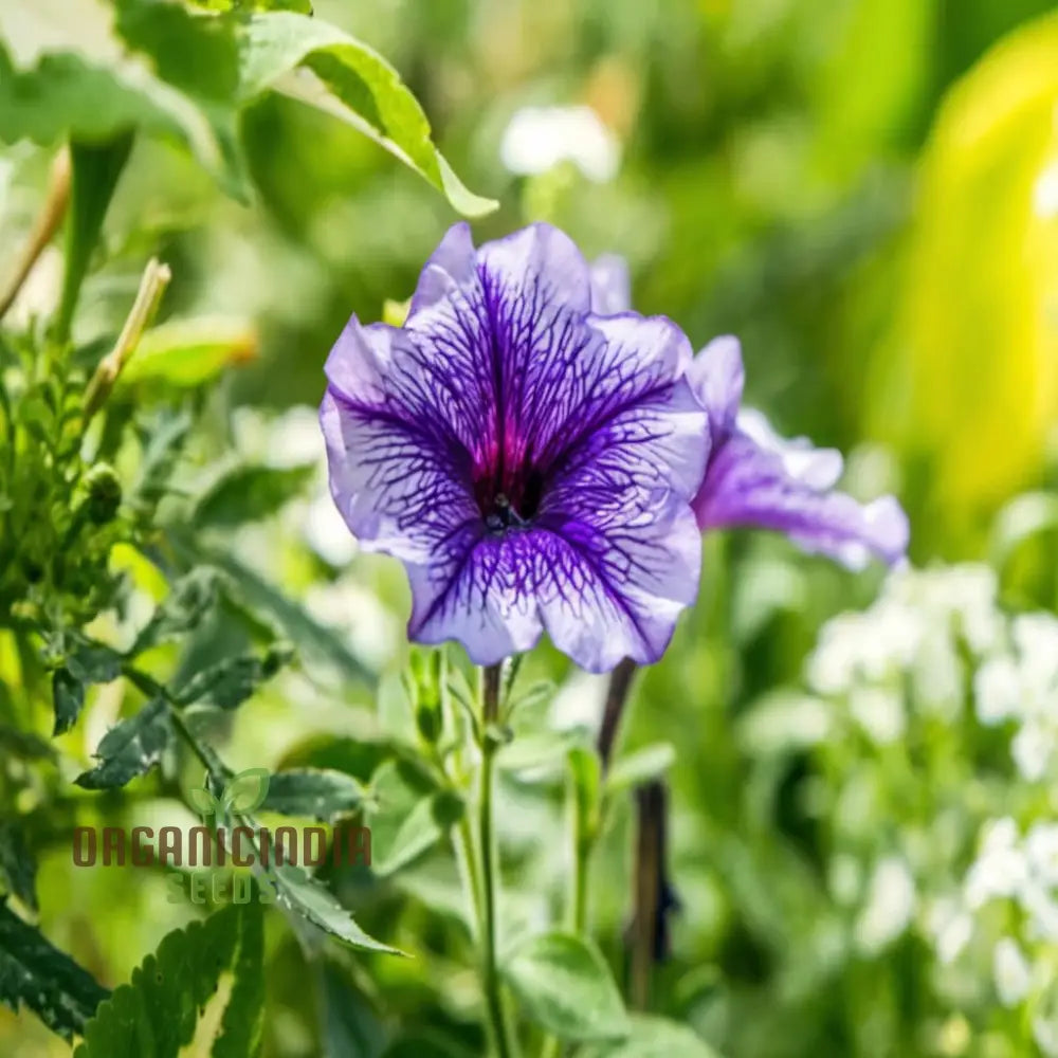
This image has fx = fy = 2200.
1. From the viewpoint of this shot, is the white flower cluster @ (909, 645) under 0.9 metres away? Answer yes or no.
Yes.
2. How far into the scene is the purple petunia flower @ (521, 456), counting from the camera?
0.406 metres.
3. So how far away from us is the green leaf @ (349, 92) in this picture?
0.371 metres.
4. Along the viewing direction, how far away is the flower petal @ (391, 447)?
0.377 metres.
